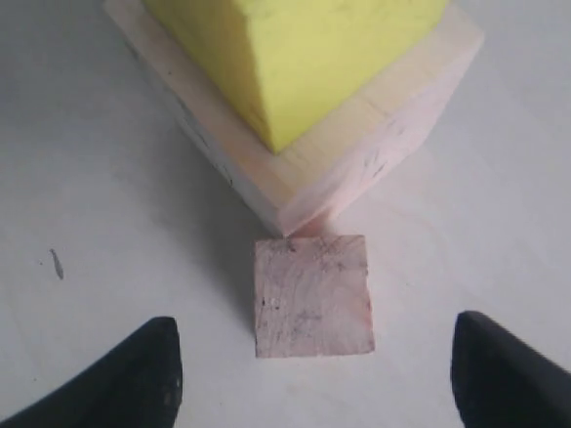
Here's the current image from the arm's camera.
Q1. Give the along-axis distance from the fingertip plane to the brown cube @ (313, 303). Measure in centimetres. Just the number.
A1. 3.6

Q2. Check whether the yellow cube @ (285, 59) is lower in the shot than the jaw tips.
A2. No

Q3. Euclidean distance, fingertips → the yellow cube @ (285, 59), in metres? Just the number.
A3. 0.070

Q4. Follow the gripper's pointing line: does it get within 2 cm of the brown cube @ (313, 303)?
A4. Yes

